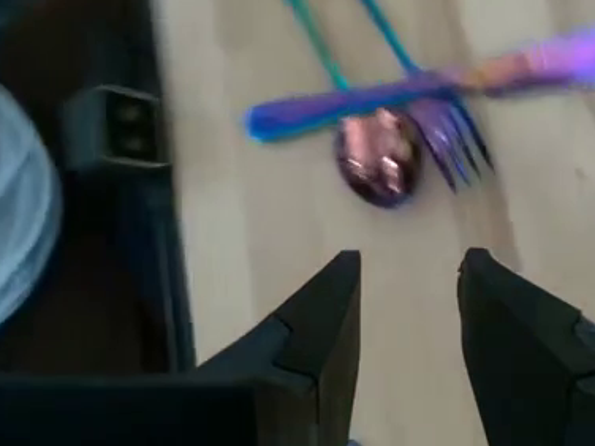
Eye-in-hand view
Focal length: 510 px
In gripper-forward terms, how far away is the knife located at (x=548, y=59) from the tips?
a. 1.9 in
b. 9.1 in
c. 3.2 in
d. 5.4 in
d
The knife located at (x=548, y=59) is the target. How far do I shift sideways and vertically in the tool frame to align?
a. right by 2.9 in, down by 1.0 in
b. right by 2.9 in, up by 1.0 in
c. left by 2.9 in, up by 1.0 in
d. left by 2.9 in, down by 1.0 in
b
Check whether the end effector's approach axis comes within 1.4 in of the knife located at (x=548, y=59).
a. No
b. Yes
a
